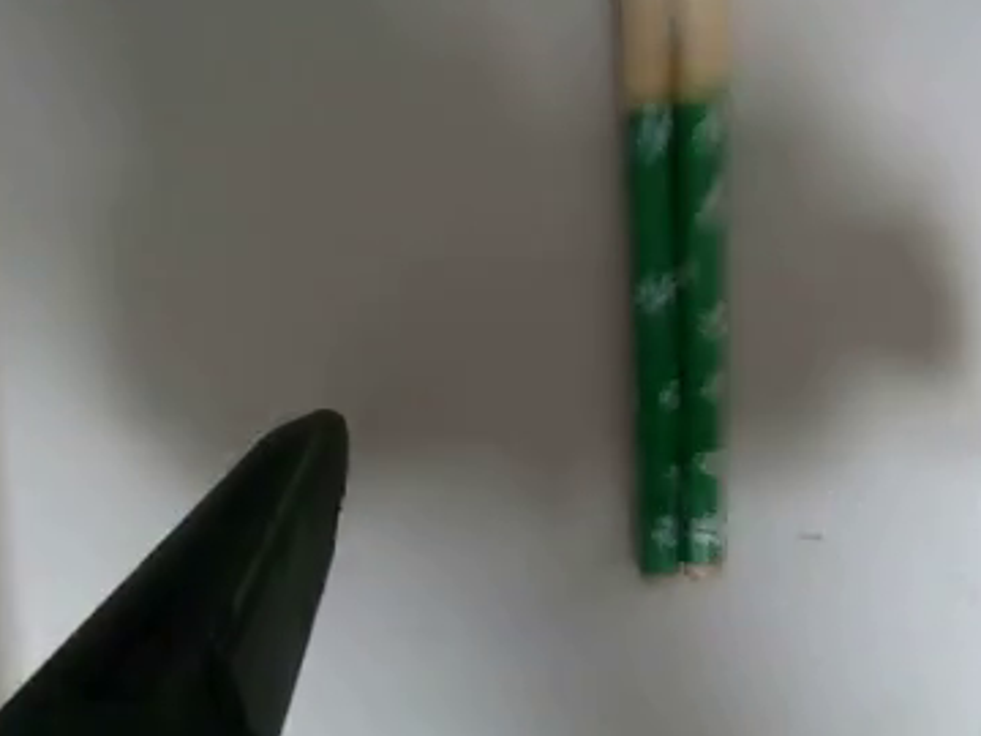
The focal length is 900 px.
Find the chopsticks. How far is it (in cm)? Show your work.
Location: (674, 298)
Opposite edges: (632, 275), (727, 272)
Apparent span = sqrt((727 - 632)**2 + (275 - 272)**2) = 95 px
Physical span ~ 1.6 cm
Distance from the camera = focal length * physical span / apparent span = 900 * 1.6 / 95 = 15.2 cm
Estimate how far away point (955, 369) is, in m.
0.165
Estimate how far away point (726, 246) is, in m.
0.153
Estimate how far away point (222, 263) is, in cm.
14.3
